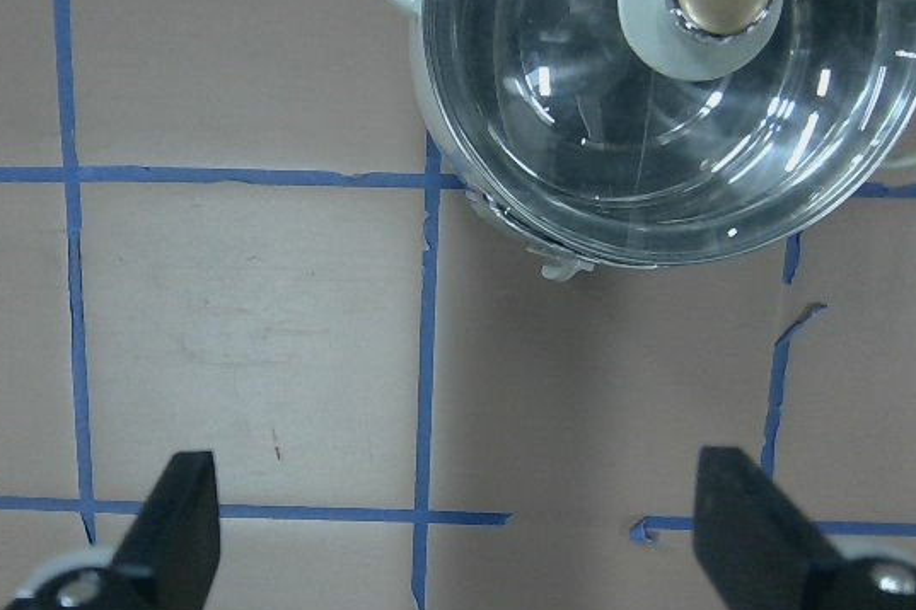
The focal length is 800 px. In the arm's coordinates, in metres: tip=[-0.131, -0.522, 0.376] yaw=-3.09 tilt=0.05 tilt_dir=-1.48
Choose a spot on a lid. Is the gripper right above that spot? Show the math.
Lid: at (678, 57)
Spot straight below the gripper: (429, 248)
Error right in the image ≈ 0.101 m
Error up in the image ≈ 0.101 m
Image right, in the arm's axes = (cos(yaw), sin(yaw)) = (cos(-3.09), sin(-3.09)) = (-0.999, -0.052)
Image up, in the arm's axes = (-sin(yaw), cos(yaw)) = (0.052, -0.999)
Move = error right * image right + error up * image up = 0.101 * (-0.999, -0.052) + 0.101 * (0.052, -0.999) = (-0.096, -0.106) m
Goal = tip + move = (-0.131, -0.522) + (-0.096, -0.106) = (-0.227, -0.628) m
Distance to move = sqrt((-0.096)^2 + (-0.106)^2) = 0.143 m
Lined up (within 0.02 m)? 0.143 >= 0.02, so no
